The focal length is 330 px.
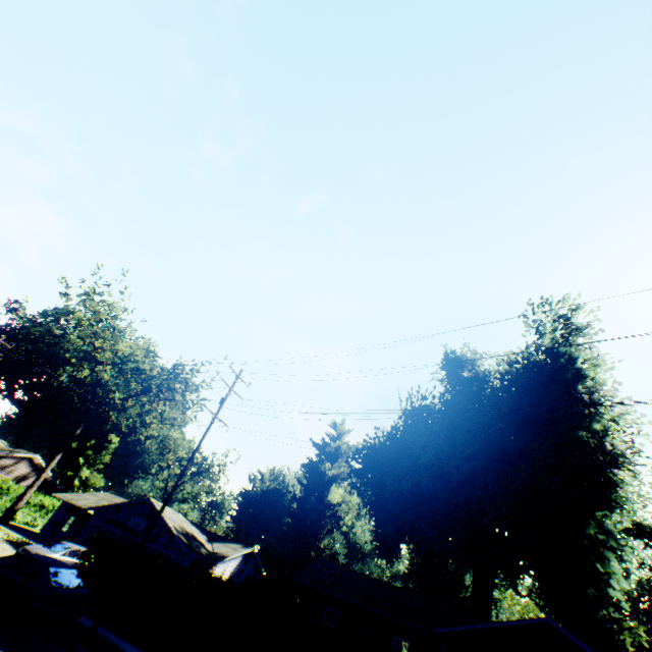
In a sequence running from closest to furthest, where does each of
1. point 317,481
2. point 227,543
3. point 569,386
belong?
1. point 569,386
2. point 227,543
3. point 317,481

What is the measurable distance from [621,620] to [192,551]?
1417 inches

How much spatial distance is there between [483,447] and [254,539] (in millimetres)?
56504

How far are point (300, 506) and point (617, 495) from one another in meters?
33.1

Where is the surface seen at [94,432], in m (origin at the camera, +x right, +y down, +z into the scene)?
(-44.74, 20.55, 62.94)

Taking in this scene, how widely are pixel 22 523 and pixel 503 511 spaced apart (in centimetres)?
5220

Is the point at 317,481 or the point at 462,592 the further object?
the point at 462,592

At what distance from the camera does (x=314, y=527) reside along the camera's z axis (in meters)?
39.0

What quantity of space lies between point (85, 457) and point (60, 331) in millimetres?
29031

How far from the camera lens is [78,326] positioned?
44031mm

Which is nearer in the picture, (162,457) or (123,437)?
(162,457)

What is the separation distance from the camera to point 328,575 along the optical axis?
26688mm

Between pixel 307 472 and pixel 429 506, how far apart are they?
1963cm

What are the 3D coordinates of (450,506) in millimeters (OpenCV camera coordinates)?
(11419, 16545, 29828)

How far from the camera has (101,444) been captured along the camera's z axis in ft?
207

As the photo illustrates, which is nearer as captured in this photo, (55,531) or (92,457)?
(55,531)

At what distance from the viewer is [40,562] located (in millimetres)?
11781

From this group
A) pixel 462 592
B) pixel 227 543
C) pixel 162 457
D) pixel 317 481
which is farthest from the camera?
pixel 462 592

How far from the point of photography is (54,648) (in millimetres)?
10172

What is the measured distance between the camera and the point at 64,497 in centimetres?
3425

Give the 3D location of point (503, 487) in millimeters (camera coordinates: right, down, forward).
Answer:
(12321, 11191, 22594)

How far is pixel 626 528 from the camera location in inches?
1389

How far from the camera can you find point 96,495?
37688 mm
